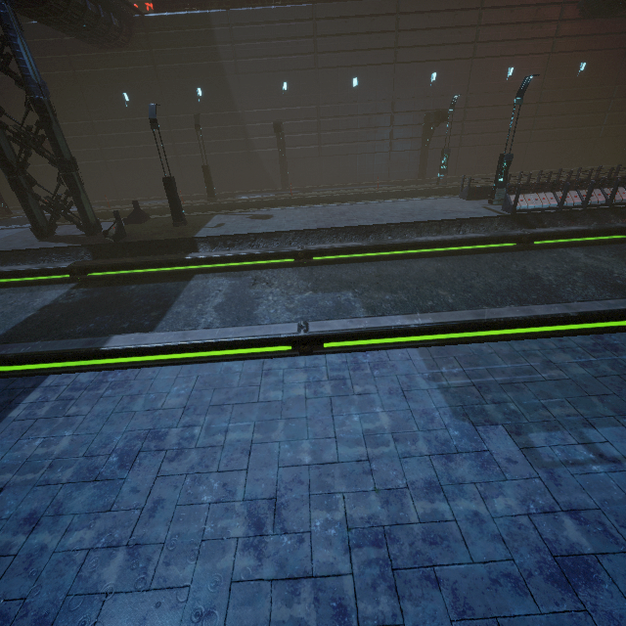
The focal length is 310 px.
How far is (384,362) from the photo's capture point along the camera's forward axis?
6098 millimetres

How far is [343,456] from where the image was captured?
4379 millimetres

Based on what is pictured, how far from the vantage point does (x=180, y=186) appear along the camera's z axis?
27547 mm

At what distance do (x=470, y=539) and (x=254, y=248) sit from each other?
1268 centimetres

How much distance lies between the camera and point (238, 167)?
27031mm

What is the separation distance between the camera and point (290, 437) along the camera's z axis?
4703 millimetres

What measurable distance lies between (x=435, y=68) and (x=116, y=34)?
22662mm

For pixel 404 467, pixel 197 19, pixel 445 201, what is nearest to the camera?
pixel 404 467

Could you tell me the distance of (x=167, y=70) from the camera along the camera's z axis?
23422 millimetres

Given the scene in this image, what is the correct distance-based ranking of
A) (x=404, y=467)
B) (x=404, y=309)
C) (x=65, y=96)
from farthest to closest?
(x=65, y=96) → (x=404, y=309) → (x=404, y=467)

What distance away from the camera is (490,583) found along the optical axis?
3.07 m

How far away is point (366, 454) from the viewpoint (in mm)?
4383

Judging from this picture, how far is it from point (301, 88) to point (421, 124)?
399 inches

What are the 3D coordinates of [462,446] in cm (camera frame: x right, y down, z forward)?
(210, 188, 440)

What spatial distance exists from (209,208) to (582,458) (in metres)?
22.0

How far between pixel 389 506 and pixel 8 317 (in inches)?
556

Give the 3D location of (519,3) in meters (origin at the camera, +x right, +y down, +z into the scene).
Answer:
(14.81, -22.16, 22.41)

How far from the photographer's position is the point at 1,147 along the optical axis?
47.1 feet

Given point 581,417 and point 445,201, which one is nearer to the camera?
point 581,417

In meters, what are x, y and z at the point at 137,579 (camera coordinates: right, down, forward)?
(-1.84, 2.79, 3.27)

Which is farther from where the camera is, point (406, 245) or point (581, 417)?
point (406, 245)

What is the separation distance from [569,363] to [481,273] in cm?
701

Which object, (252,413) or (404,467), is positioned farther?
(252,413)
